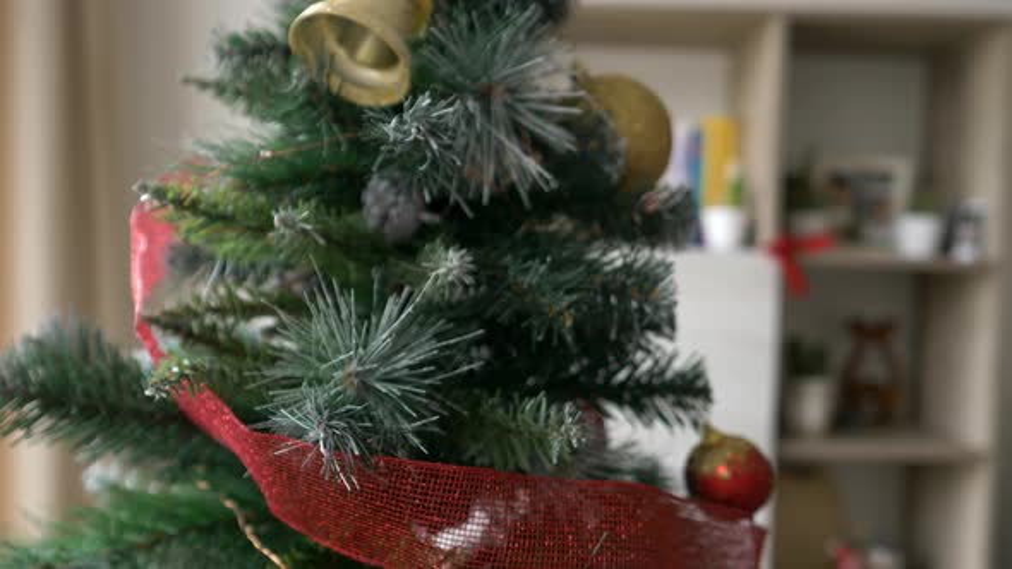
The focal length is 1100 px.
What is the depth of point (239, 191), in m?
0.845
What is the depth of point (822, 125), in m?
1.962
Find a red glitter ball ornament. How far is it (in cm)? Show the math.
Pixel: (729, 472)
Endpoints: (692, 453), (771, 494)
Apparent span = √((771 − 692)² + (494 − 453)²) = 89 px
Physical span ≈ 7.1 cm
Distance = focal length × physical span / apparent span = 1100 × 7.1 / 89 = 87.8 cm
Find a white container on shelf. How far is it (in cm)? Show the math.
Pixel: (808, 407)
Endpoints: (803, 436), (815, 377)
Apparent span = √((815 − 803)² + (436 − 377)²) = 60 px
Physical span ≈ 9.8 cm
Distance = focal length × physical span / apparent span = 1100 × 9.8 / 60 = 179.7 cm
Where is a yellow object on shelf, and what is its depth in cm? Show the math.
Pixel: (719, 158)
Endpoints: (716, 204), (721, 117)
Apparent span = √((721 − 716)² + (204 − 117)²) = 87 px
Physical span ≈ 14.3 cm
Distance = focal length × physical span / apparent span = 1100 × 14.3 / 87 = 180.8 cm
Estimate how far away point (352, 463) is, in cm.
78.4
